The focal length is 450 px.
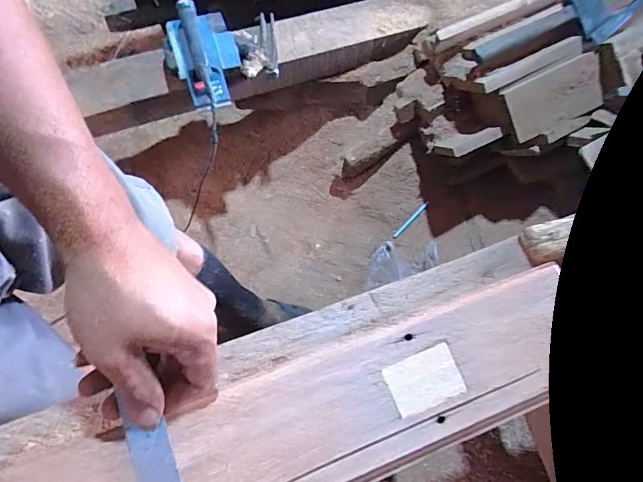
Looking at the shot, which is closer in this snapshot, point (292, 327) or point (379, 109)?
point (292, 327)

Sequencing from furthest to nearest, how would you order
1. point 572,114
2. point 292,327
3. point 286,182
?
point 286,182
point 572,114
point 292,327

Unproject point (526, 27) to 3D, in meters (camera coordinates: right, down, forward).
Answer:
(0.368, -0.383, 0.799)

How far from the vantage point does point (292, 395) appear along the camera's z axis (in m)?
0.322

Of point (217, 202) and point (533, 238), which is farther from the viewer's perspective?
point (217, 202)

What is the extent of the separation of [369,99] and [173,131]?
0.585 meters

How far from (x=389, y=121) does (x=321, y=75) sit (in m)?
0.200

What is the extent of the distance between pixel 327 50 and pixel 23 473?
95.2 centimetres

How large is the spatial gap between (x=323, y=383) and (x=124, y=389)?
5.30 inches

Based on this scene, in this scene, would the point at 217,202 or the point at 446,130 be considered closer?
the point at 446,130

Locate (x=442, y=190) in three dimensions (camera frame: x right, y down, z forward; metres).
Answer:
(0.286, -0.121, 1.056)

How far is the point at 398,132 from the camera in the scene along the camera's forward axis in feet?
3.416

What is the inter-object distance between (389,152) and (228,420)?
0.850 meters

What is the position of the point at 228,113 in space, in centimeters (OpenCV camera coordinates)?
(-26.9, -37.1, 129.2)

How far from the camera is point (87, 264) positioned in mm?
252

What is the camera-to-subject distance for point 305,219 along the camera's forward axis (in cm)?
118.3

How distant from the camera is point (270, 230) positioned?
1189 mm

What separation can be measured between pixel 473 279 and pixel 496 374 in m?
0.103

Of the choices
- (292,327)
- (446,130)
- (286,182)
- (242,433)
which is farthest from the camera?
(286,182)

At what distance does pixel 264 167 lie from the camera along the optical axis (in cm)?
125.4

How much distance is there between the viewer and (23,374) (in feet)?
1.746

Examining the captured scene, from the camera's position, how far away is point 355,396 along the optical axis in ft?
1.071

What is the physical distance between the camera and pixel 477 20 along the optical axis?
86.1cm
